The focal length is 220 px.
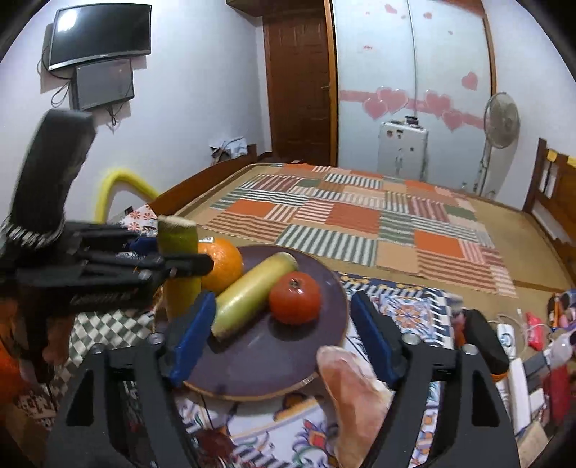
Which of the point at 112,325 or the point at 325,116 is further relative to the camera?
the point at 325,116

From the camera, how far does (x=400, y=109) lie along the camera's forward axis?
145.5cm

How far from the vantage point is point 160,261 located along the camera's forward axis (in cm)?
12.4

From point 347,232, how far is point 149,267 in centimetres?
62.7

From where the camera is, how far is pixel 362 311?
94 millimetres

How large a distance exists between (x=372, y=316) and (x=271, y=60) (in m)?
2.95

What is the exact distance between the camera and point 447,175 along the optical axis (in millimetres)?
1533

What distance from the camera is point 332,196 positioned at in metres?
0.89

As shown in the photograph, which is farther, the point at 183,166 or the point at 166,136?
the point at 183,166

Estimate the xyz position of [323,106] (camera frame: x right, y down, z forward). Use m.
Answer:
(0.475, -1.514, 2.184)

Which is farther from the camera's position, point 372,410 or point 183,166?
point 183,166

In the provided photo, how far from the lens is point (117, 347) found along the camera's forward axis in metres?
0.18

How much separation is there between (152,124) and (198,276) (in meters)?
1.53

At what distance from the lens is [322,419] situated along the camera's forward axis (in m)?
0.13

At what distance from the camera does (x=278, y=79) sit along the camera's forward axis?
218.8cm

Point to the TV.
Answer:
(98, 34)

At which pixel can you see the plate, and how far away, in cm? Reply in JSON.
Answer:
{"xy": [266, 360], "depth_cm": 16.9}

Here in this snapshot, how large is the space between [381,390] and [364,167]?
204.0cm

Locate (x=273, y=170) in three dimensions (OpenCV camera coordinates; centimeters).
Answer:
(-4.5, -38.5, 121.3)
